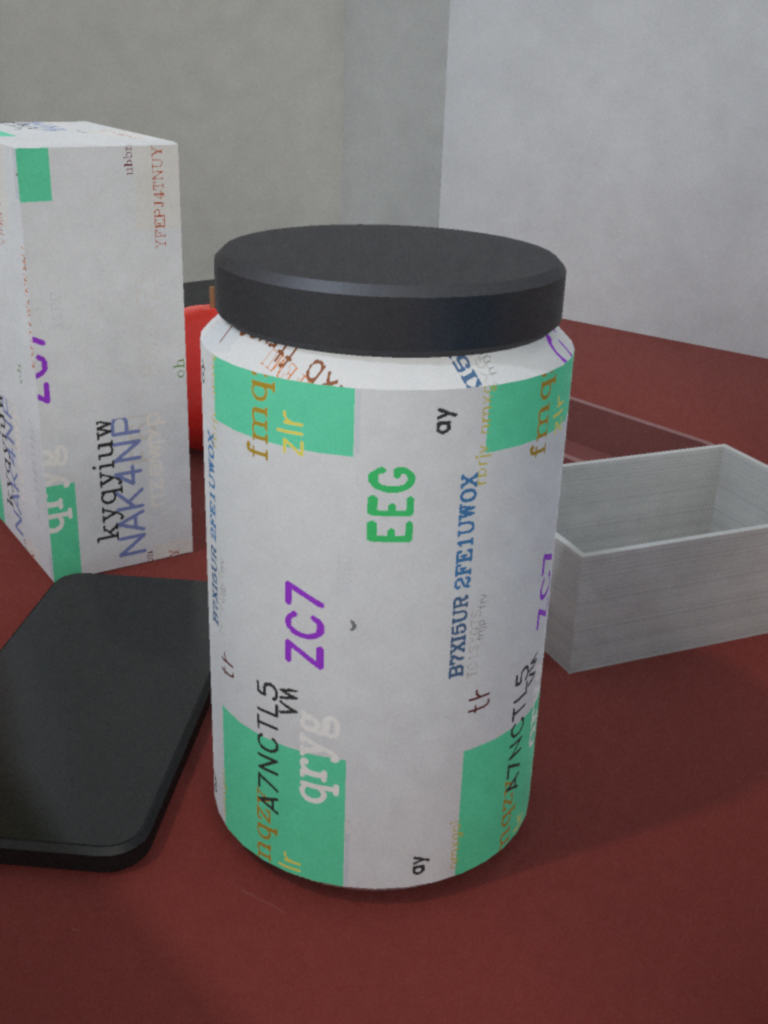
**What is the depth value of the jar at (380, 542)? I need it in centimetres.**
24.1 cm.

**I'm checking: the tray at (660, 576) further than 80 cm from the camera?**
No.

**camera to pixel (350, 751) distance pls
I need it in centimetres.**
26.2 cm.

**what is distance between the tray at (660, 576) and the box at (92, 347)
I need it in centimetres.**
21.8 cm.

